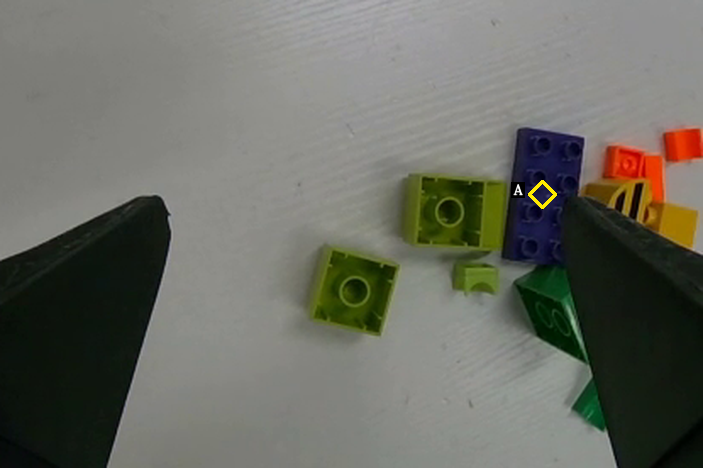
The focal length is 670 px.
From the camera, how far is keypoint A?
31.4 cm.
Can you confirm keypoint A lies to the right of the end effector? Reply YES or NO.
YES.
